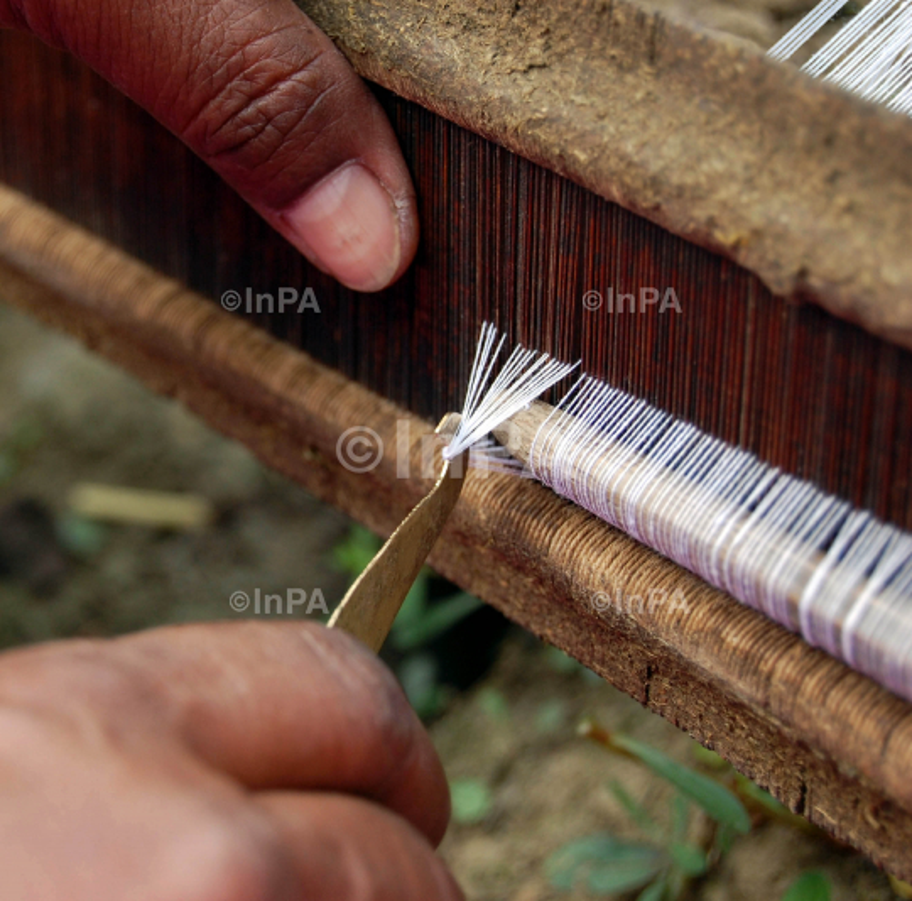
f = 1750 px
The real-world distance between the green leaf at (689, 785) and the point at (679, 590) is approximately 5 cm.
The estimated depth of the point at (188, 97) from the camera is 29 cm.
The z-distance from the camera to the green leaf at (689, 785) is 29 cm.
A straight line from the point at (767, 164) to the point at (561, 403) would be 6 cm long.
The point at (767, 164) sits 23 cm from the camera.
